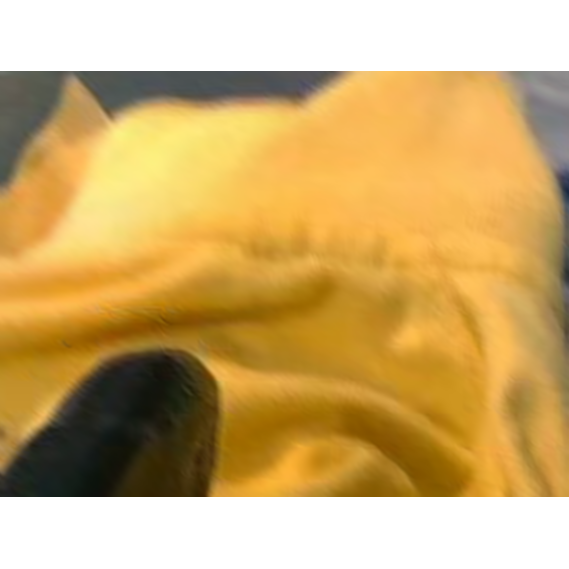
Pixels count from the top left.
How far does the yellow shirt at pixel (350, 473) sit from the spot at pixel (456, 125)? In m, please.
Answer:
Roughly 0.090 m
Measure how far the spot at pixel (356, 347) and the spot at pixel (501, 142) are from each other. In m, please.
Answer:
Roughly 0.065 m
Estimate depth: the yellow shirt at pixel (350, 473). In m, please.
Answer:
Roughly 0.139 m
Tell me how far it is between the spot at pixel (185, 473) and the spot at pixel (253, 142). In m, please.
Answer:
Roughly 0.131 m
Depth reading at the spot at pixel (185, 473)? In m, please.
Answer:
Roughly 0.092 m
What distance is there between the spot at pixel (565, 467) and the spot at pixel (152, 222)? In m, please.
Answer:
Roughly 0.108 m
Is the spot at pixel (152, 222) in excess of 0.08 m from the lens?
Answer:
Yep
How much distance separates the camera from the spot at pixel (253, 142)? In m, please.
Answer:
Roughly 0.212 m
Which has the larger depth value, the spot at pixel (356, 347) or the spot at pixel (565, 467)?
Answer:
The spot at pixel (356, 347)
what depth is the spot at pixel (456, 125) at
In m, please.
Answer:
Roughly 0.191 m
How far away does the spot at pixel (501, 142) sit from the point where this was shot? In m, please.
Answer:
Roughly 0.188 m
